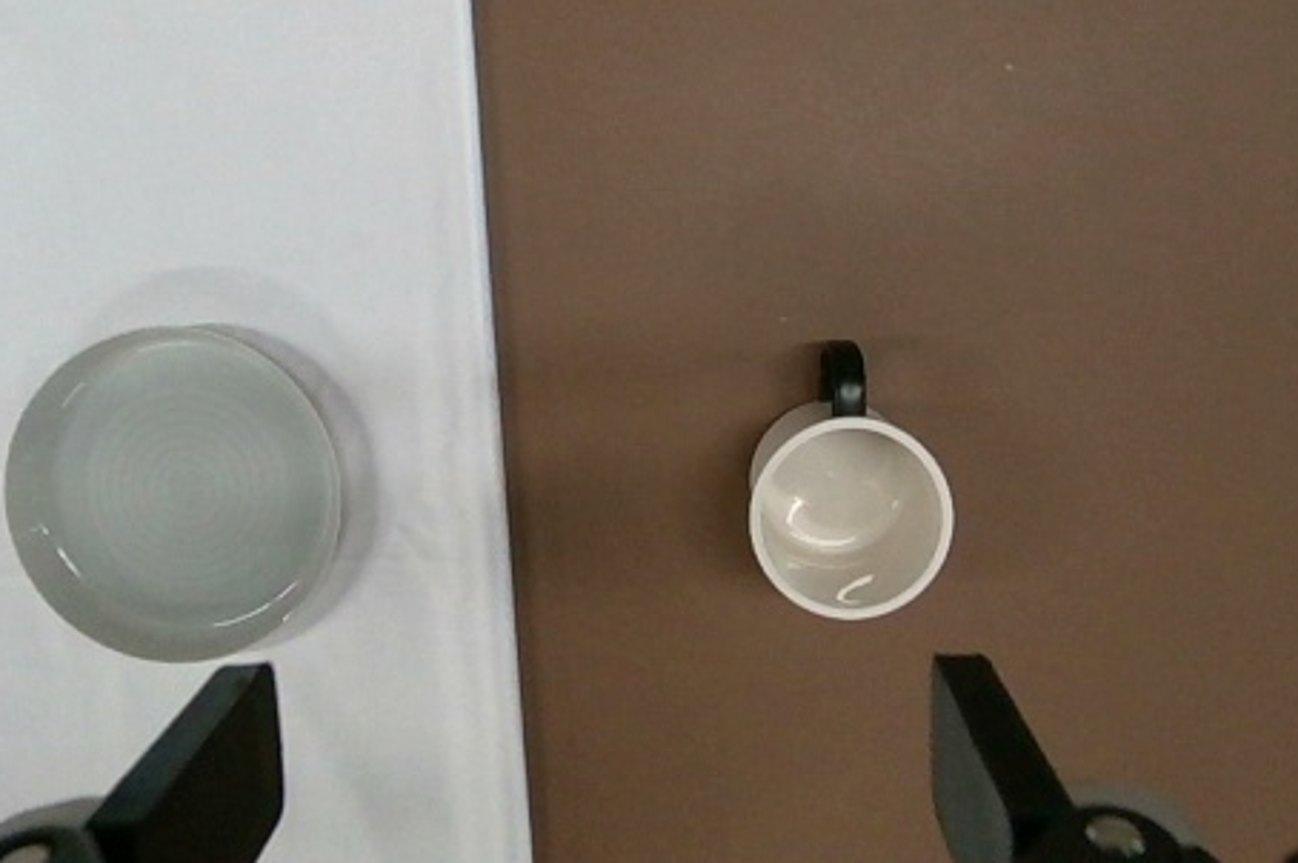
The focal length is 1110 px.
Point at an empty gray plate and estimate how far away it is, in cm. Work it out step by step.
Pixel: (175, 490)
Edge pixels: (55, 372), (294, 611)
Span in the image = √((294 − 55)² + (611 − 372)²) = 338 px
Real span ≈ 18.4 cm
Depth = focal length × real span ÷ span in the image = 1110 × 18.4 ÷ 338 = 60.4 cm
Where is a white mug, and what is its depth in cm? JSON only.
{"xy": [844, 512], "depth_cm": 59.0}
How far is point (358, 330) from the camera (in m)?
0.599
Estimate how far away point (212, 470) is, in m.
0.600
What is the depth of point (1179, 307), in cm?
58.3
